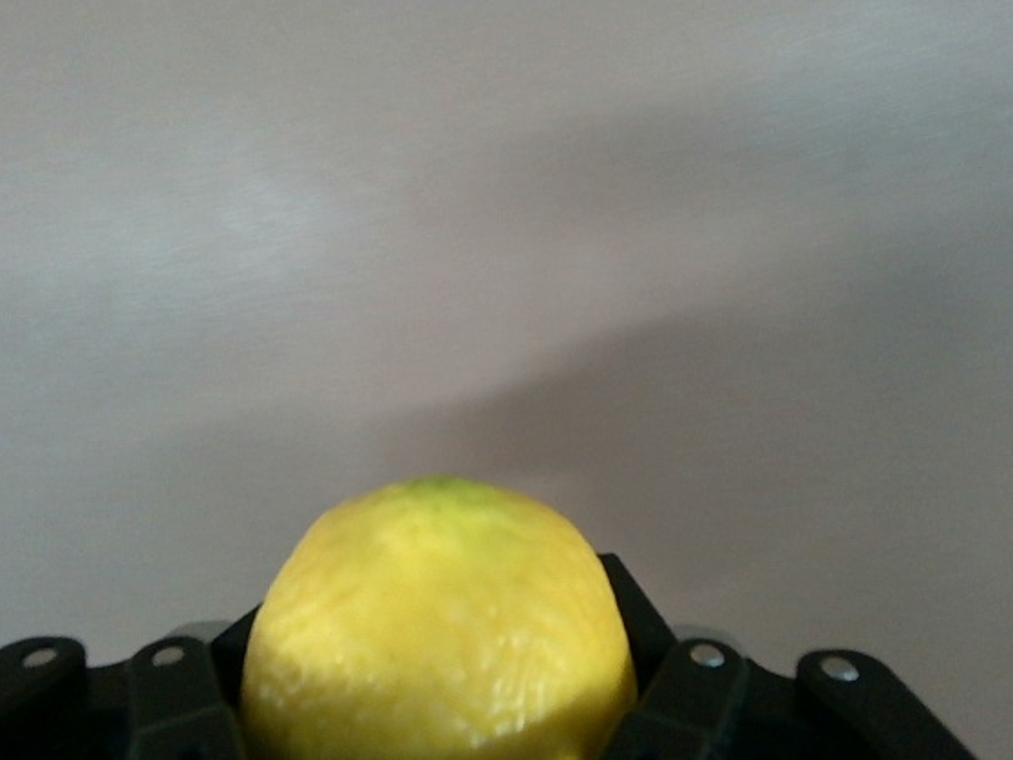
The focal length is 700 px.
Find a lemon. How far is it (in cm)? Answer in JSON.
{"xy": [438, 623], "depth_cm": 9.5}
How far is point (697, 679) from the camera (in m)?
0.105
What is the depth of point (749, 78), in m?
0.207
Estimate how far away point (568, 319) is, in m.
0.219
